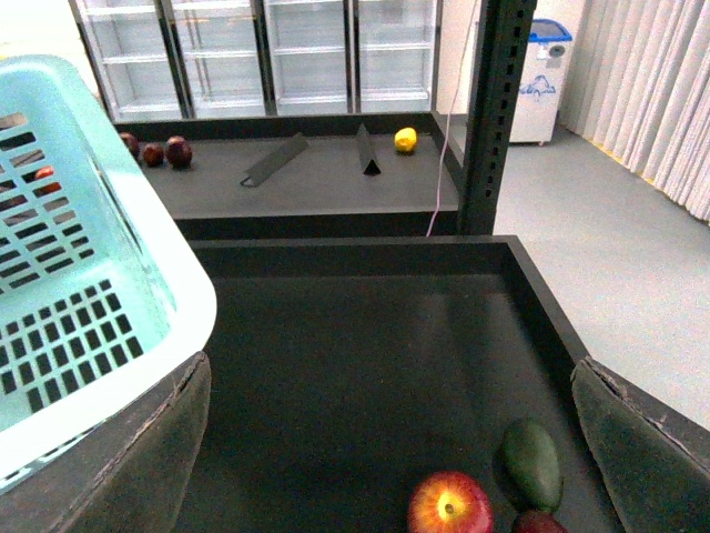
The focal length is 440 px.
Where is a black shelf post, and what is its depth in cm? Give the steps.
Pixel: (494, 111)
Opposite edges: (472, 112), (512, 120)
Size in the image = sqrt((512 - 472)**2 + (120 - 112)**2) = 41 px
Actual size ~ 6.5 cm
Distance from the camera = focal length * actual size / size in the image = 440 * 6.5 / 41 = 69.8 cm
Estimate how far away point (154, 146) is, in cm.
130.8
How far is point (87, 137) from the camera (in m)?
0.257
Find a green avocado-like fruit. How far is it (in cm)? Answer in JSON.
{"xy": [533, 464], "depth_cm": 45.6}
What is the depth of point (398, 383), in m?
0.609
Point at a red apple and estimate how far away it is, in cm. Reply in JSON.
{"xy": [449, 505], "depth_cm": 40.1}
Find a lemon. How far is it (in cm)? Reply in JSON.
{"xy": [407, 138], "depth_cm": 133.0}
